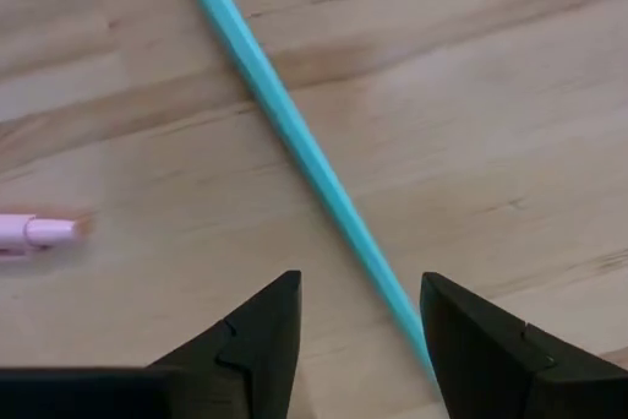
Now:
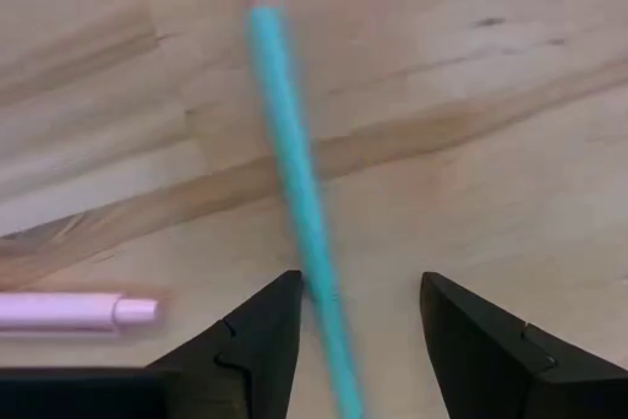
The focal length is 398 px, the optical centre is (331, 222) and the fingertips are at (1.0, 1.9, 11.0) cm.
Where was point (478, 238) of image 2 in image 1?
[382, 164]
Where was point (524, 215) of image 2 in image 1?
[423, 143]
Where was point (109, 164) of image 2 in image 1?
[24, 74]
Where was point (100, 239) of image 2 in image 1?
[12, 155]
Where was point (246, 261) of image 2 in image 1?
[170, 182]
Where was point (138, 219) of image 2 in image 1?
[56, 135]
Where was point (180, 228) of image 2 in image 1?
[101, 145]
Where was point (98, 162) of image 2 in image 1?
[11, 71]
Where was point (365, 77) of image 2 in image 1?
[285, 2]
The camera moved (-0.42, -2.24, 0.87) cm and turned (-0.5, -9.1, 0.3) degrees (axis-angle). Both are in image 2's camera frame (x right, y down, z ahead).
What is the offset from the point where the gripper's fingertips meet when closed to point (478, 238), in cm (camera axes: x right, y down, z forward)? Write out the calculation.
In image 1: (382, 164)
Lens distortion: small
Corrected for the turn = (382, 164) rotated by (0.5, 9.1, -0.3) degrees = (448, 158)
Shift in y = 158 - 238 = -80 px
Pixels from centre = 158 - 222 = -64 px
Depth = (focal length * move down - pixels from centre * move ahead) / shift = (398 * (-2.24) - (-64) * 0.87) / (-80) = (-891.52 - (-55.68)) / (-80) = -835.84 / (-80) = 10.4 cm
Right of the camera = (x - centre x) * depth / focal length = (478 - 331) * 10.4 / 398 = 3.8 cm
Down from the camera = (y - centre y) * depth / focal length = (238 - 222) * 10.4 / 398 = 0.4 cm
From the fingertips = (right, down, depth) - fingertips = (3.8, 0.4, 10.4) - (1.0, 1.9, 11.0) = (2.8, -1.5, -0.6) cm
Between the fingers? maybe
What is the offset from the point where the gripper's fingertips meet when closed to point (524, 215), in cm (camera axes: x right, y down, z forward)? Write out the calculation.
In image 1: (423, 143)
Lens distortion: small
Corrected for the turn = (423, 143) rotated by (0.5, 9.1, -0.3) degrees = (493, 135)
Shift in y = 135 - 215 = -80 px
Pixels from centre = 135 - 222 = -87 px
Depth = (focal length * move down - pixels from centre * move ahead) / shift = (398 * (-2.24) - (-87) * 0.87) / (-80) = (-891.52 - (-75.69)) / (-80) = -815.83 / (-80) = 10.2 cm
Right of the camera = (x - centre x) * depth / focal length = (524 - 331) * 10.2 / 398 = 4.9 cm
Down from the camera = (y - centre y) * depth / focal length = (215 - 222) * 10.2 / 398 = -0.2 cm
From the fingertips = (right, down, depth) - fingertips = (4.9, -0.2, 10.2) - (1.0, 1.9, 11.0) = (3.9, -2.1, -0.8) cm
Between the fingers? no
